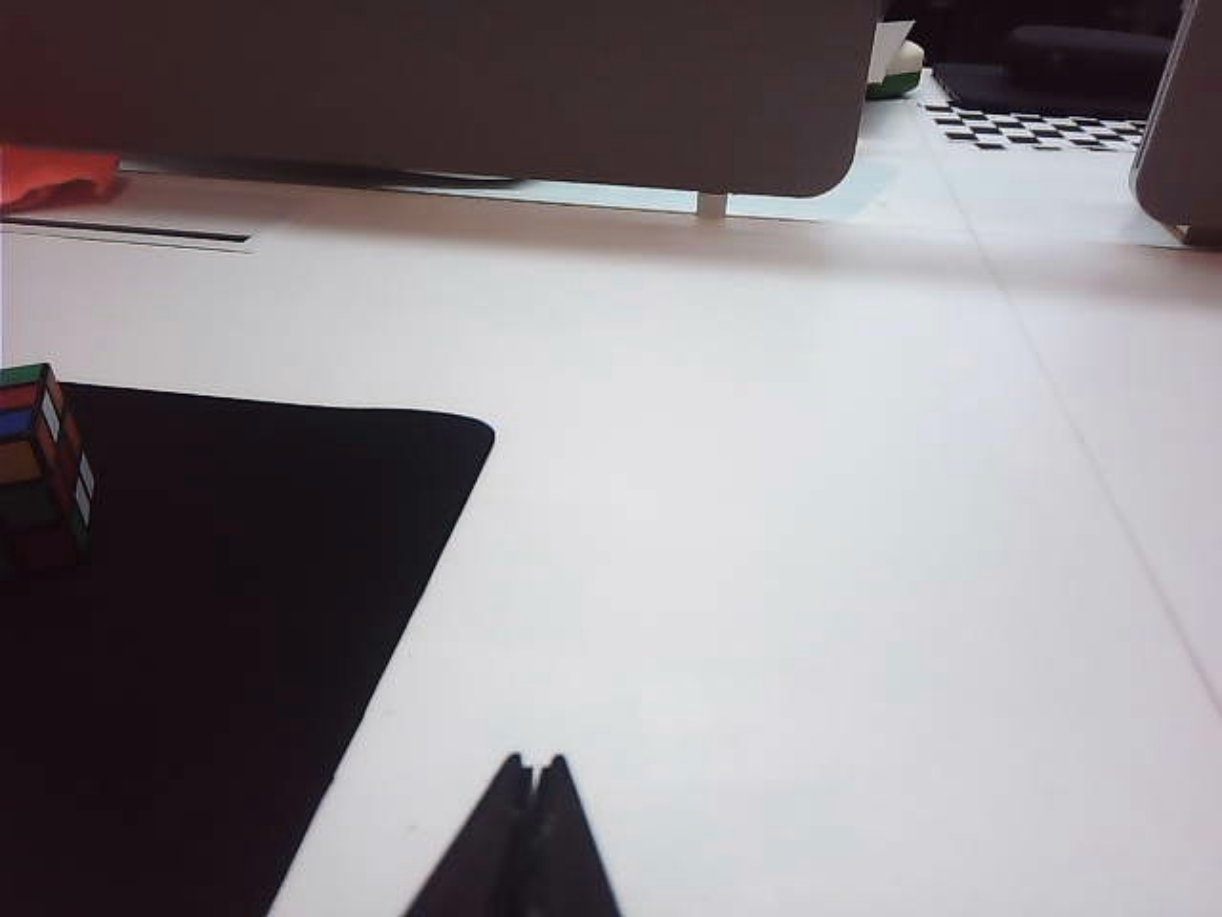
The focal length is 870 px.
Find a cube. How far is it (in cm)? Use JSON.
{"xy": [48, 482], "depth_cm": 30.5}
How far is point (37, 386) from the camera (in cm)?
32.0
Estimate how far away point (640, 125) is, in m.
0.652
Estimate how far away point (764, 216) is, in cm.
69.7
